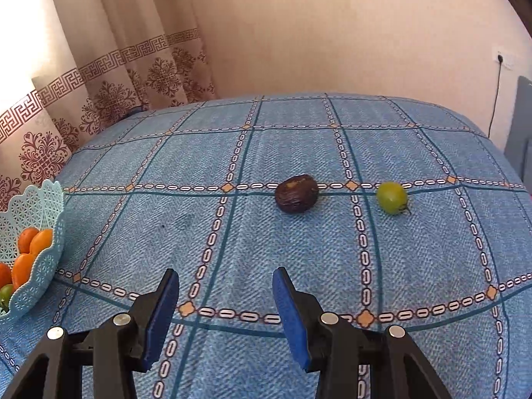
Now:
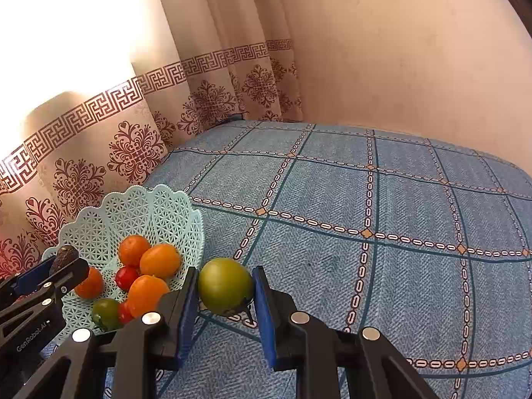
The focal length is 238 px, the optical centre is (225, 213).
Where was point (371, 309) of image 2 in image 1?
[225, 261]
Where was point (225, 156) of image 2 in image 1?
[113, 146]
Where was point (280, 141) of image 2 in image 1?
[164, 123]
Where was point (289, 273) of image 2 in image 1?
[142, 237]
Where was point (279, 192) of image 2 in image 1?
[148, 167]
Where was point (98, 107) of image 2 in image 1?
[5, 123]
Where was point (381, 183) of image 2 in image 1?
[254, 138]
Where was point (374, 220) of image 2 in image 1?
[237, 174]
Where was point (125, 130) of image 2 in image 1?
[30, 140]
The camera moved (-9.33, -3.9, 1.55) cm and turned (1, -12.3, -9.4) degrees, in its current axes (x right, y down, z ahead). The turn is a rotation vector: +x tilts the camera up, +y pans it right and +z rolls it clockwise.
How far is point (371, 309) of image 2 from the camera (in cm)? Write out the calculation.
Match in image 1: (225, 261)
Lens distortion: too large to triangulate
Estimated depth: about 16.3 cm
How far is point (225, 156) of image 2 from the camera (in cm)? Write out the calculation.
Match in image 1: (113, 146)
Lens distortion: too large to triangulate
Estimated depth: about 39.8 cm
